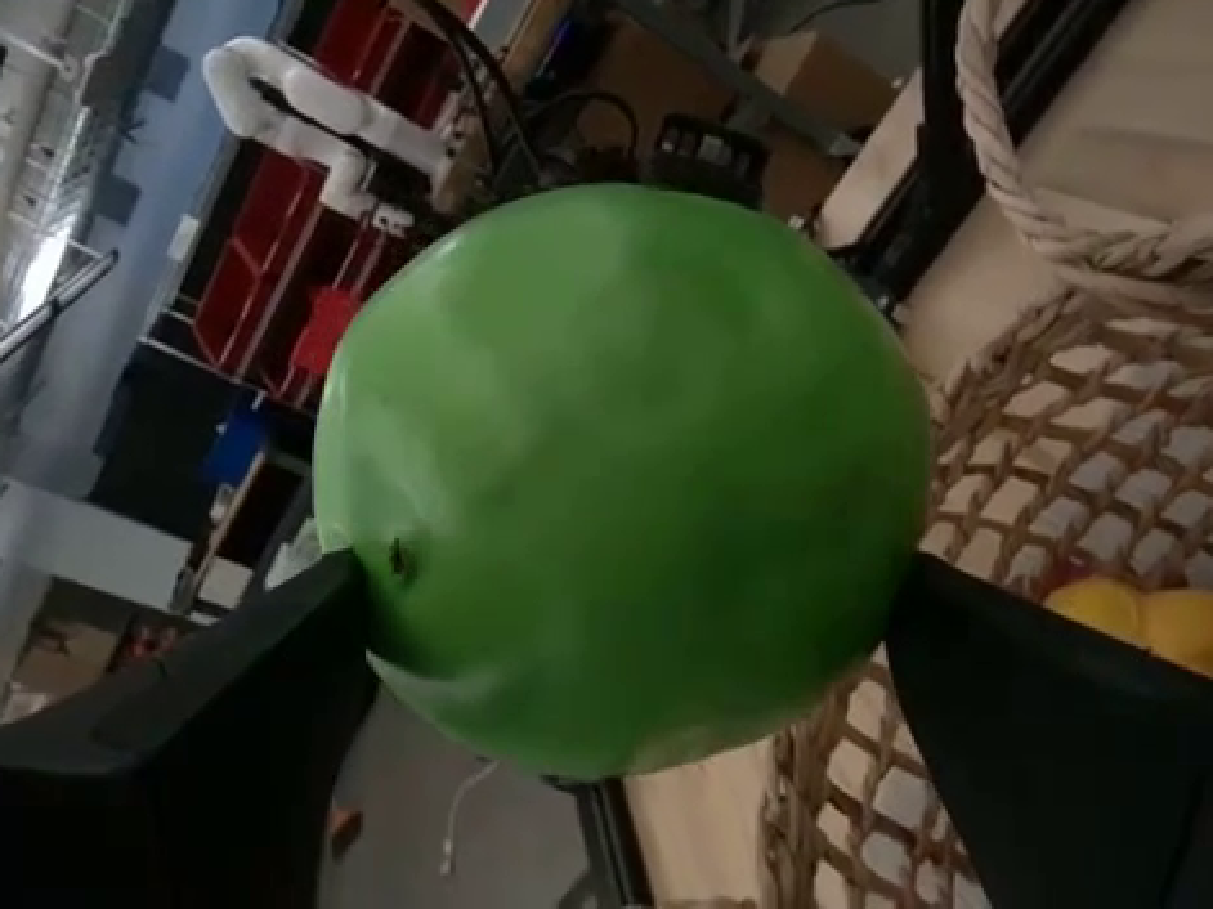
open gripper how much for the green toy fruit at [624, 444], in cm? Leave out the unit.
6.6

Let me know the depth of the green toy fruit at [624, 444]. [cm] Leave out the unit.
8.5

